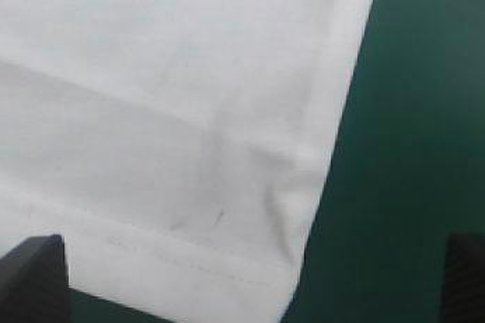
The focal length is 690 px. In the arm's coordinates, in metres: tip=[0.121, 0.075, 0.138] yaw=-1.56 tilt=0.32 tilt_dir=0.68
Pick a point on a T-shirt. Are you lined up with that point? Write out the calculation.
T-shirt: at (80, 11)
Going straight down, the gripper lands at: (294, 198)
Offset right in the picture ≈ -0.059 m
Offset up in the picture ≈ 0.047 m
Picture right, in the arm's axes = (cos(yaw), sin(yaw)) = (cos(-1.56), sin(-1.56)) = (0.011, -1.000)
Picture up, in the arm's axes = (-sin(yaw), cos(yaw)) = (1.000, 0.011)
Move = offset right × picture right + offset up × picture up = -0.059 × (0.011, -1.000) + 0.047 × (1.000, 0.011) = (0.046, 0.060) m
New position = tip + move = (0.121, 0.075) + (0.046, 0.060) = (0.167, 0.135) m
Distance to move = √(0.046² + 0.060²) = 0.076 m
Lined up (within 0.02 m)? 0.076 ≥ 0.02, so no
